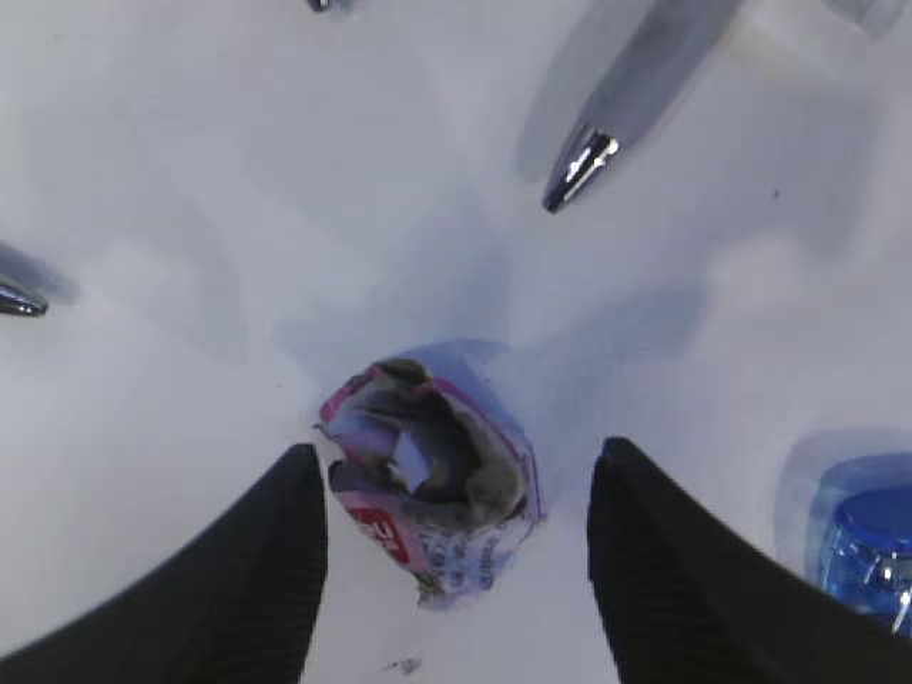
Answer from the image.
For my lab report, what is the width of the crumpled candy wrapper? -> 1.5 in
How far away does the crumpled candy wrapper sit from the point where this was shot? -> 4.9 in
